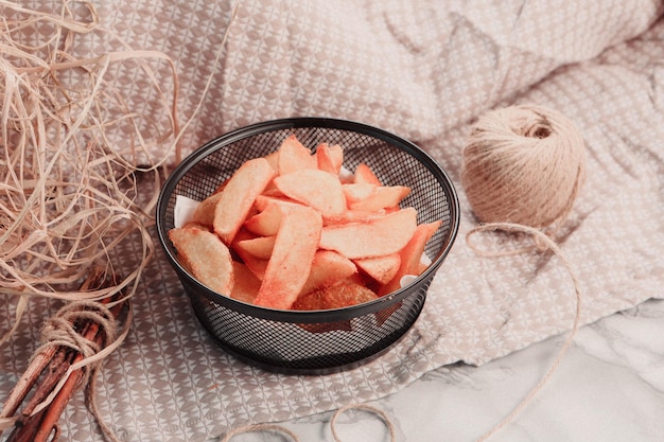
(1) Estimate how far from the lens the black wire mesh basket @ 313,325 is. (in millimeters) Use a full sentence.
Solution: The black wire mesh basket @ 313,325 appears at a camera distance of 624 millimeters.
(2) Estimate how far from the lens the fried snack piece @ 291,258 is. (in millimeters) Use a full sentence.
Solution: The fried snack piece @ 291,258 appears at a camera distance of 611 millimeters.
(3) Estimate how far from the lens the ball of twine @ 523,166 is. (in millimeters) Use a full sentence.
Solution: The ball of twine @ 523,166 appears at a camera distance of 719 millimeters.
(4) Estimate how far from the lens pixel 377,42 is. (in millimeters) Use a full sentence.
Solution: Pixel 377,42 appears at a camera distance of 792 millimeters.
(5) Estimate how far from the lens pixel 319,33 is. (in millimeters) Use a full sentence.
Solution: Pixel 319,33 appears at a camera distance of 751 millimeters.
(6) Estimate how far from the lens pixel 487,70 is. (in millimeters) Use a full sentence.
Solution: Pixel 487,70 appears at a camera distance of 816 millimeters.
